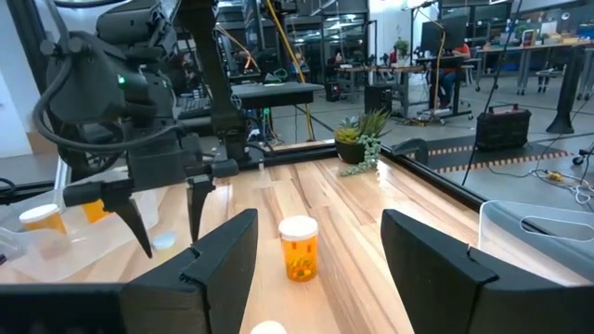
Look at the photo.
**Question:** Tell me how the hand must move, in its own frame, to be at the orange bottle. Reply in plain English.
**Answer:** I'd say 6 mm to the left, 153 mm down and 193 mm forward.

